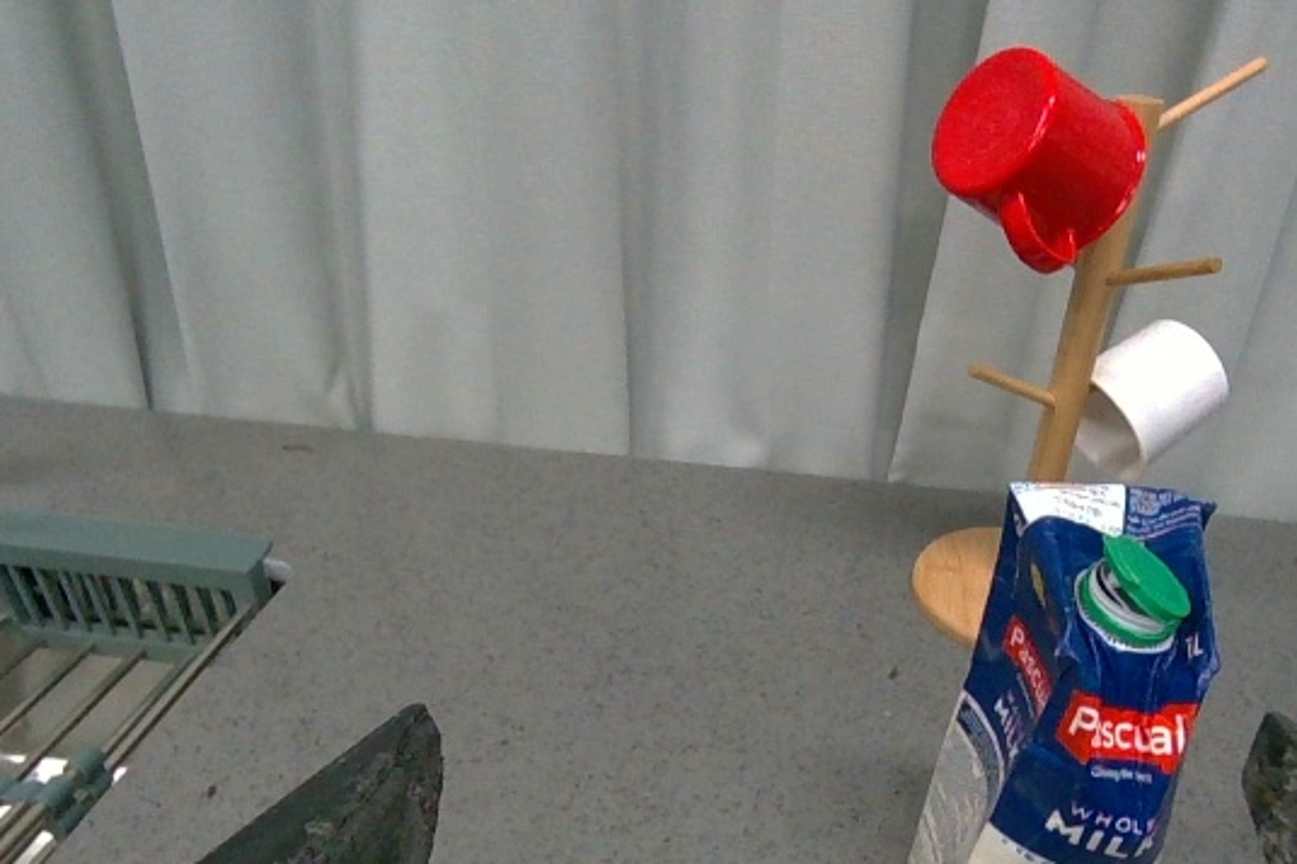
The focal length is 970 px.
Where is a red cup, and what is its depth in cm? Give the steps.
Position in the image: (1046, 153)
Opposite edges: (965, 77), (1115, 222)
Size in pixels = √((1115 - 965)² + (222 - 77)²) = 209 px
Physical size ≈ 9.2 cm
Distance from the camera = focal length · physical size / size in pixels = 970 · 9.2 / 209 = 42.7 cm
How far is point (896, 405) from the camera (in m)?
0.697
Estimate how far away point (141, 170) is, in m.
0.668
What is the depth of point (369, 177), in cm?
64.1
